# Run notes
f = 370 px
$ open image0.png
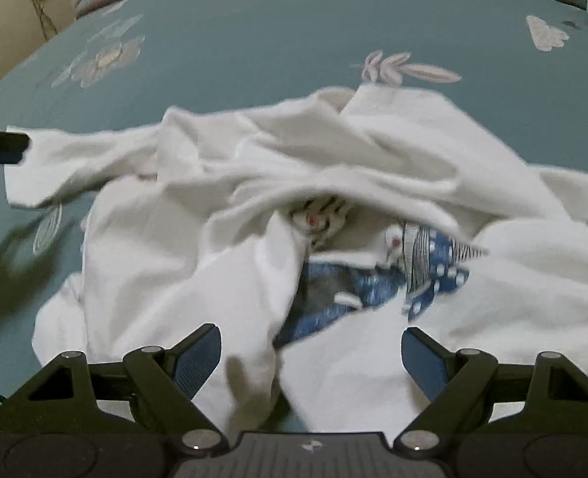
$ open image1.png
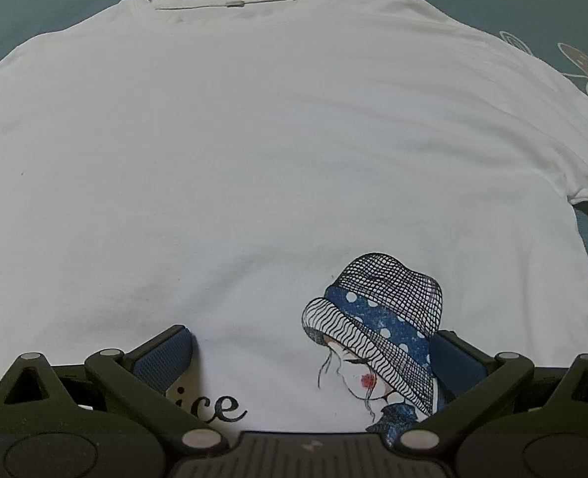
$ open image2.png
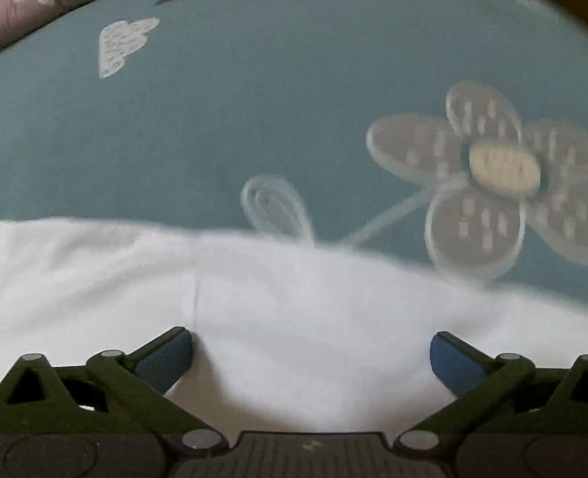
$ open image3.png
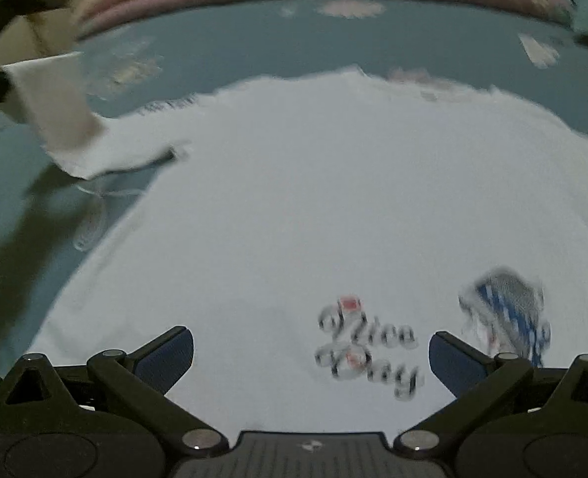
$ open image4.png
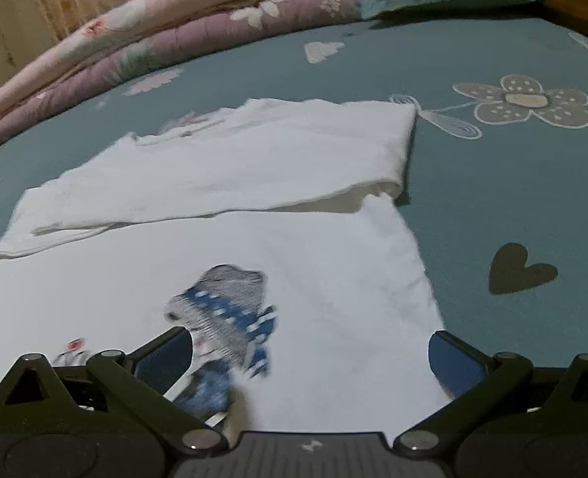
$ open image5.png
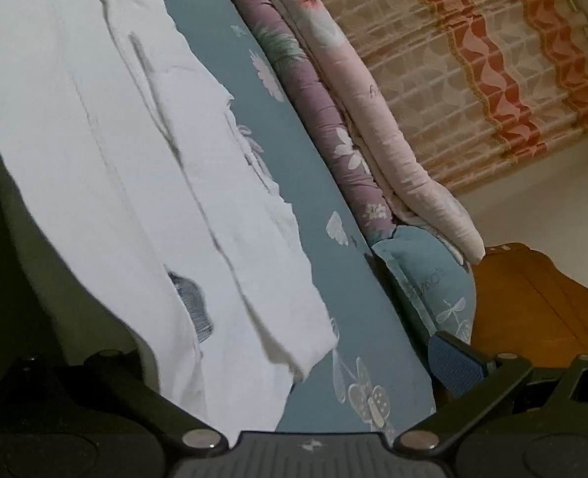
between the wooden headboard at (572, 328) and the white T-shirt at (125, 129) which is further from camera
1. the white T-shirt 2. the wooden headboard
2
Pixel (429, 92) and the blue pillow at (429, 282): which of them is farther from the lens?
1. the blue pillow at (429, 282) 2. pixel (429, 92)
2
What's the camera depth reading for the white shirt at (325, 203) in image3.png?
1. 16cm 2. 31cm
2
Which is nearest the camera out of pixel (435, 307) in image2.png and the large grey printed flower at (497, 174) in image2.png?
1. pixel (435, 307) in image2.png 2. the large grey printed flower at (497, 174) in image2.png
1
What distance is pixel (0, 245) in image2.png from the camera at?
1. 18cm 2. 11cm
1
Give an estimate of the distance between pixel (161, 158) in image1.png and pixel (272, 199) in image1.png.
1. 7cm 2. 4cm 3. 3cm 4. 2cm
1
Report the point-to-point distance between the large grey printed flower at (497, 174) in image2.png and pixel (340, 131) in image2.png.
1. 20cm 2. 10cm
2
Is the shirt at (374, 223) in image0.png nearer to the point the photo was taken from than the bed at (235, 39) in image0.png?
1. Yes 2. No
1
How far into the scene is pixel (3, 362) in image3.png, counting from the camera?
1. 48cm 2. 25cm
2
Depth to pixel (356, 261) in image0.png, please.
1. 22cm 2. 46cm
1
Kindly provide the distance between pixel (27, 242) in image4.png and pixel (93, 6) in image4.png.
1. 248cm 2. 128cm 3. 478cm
1
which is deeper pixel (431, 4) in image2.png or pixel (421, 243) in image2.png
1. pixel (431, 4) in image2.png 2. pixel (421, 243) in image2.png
1
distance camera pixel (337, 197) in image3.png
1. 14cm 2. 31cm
2
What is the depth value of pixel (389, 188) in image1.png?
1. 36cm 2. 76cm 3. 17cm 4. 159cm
3
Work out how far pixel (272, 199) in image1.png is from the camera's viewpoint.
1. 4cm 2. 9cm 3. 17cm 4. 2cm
3
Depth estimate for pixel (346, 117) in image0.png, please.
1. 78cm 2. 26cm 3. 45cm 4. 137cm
2
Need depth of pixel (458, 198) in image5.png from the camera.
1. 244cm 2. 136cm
1
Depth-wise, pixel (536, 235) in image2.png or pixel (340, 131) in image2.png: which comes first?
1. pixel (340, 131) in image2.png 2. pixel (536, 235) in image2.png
2
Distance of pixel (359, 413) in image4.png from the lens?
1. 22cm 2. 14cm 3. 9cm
2
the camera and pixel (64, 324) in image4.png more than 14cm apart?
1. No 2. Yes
2
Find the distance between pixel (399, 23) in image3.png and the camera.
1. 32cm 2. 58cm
2
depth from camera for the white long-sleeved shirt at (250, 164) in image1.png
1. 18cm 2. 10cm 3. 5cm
1
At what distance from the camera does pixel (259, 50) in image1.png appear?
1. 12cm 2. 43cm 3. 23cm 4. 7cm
3
